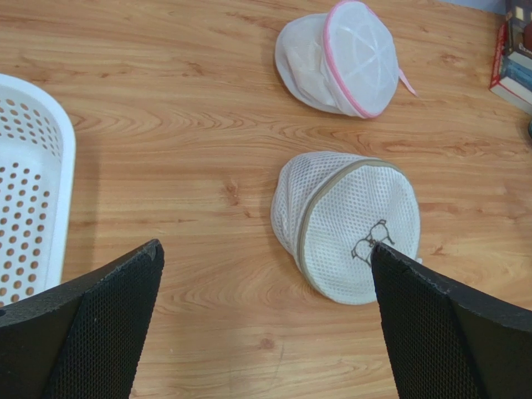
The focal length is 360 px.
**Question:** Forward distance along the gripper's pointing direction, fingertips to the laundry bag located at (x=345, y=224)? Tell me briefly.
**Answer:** Around 149 mm to go.

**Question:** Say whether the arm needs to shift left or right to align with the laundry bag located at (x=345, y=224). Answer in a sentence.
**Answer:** I'm going with right.

